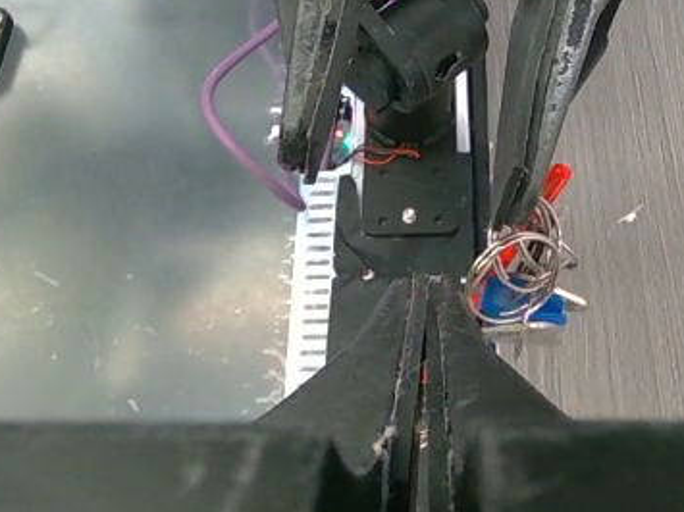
estimated depth of pixel column 605, row 343 ... 19 inches
pixel column 14, row 162 distance from viewpoint ... 24 inches
pixel column 278, row 179 depth value ... 22 inches
pixel column 582, row 393 depth estimate ... 19 inches
pixel column 24, row 368 distance to camera ... 21 inches
depth of pixel column 97, row 137 ... 24 inches
lens-to-pixel column 255, row 120 distance ... 23 inches
distance pixel column 24, row 368 to pixel column 14, row 162 ... 7 inches
